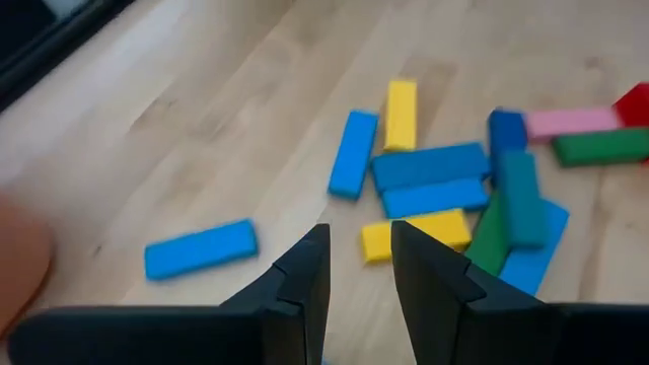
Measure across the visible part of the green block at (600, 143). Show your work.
Real span ≈ 2.6 cm
Opposite edges: (600, 132), (602, 164)
Span in the image = √((602 − 600)² + (164 − 132)²) = 32 px
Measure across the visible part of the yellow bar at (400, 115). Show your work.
Real span ≈ 2.4 cm
Opposite edges: (388, 115), (416, 116)
Span in the image = √((416 − 388)² + (116 − 115)²) = 28 px
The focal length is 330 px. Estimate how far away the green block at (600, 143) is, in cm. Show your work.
Distance = focal length × real span / span in the image = 330 × 2.6 / 32 = 26.8 cm
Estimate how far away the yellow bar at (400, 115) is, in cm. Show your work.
Distance = focal length × real span / span in the image = 330 × 2.4 / 28 = 28.3 cm
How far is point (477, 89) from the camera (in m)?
0.306
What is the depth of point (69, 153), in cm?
27.3
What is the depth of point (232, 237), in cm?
22.8
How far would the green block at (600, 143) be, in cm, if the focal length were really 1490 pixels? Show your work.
Distance = focal length × real span / span in the image = 1490 × 2.6 / 32 = 121.1 cm
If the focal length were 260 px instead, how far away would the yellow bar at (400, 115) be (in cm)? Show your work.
Distance = focal length × real span / span in the image = 260 × 2.4 / 28 = 22.3 cm
